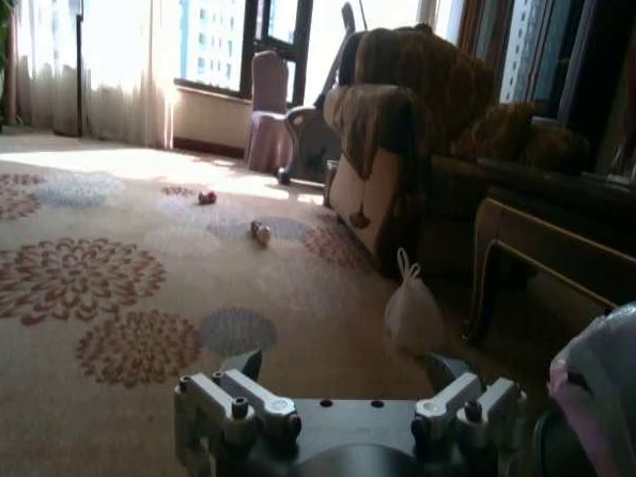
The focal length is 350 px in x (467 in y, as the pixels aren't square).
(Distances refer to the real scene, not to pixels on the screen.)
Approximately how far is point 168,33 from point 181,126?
678 mm

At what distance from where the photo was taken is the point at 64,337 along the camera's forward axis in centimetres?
92.2

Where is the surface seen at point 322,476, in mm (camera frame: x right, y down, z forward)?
(1, 55, 105)

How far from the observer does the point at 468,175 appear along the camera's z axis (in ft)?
5.331

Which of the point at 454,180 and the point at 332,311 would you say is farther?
the point at 454,180

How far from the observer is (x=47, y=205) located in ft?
5.513

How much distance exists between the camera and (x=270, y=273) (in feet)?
4.862

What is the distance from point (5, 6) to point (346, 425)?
11.919ft

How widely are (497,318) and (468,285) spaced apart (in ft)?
0.949

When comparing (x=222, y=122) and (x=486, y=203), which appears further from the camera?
(x=222, y=122)

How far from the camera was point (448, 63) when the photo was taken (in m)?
2.170

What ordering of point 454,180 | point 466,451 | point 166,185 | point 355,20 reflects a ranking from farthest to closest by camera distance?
point 355,20 > point 166,185 > point 454,180 > point 466,451

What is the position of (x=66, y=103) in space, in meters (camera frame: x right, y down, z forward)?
(-2.365, -0.955, 3.337)

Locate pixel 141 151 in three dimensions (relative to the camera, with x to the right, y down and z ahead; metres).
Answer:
(-1.607, -0.595, 3.217)

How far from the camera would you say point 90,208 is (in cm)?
176.5

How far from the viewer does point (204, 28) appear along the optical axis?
3.690 meters

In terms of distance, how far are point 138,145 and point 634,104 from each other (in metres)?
4.158

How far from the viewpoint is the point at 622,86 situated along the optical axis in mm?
2727

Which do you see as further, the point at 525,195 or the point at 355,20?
the point at 355,20

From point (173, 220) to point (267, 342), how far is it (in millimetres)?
1012

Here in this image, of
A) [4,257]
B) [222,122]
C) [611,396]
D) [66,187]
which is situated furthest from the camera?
[222,122]

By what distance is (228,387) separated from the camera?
0.153 m

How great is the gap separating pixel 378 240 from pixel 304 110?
1.767 meters
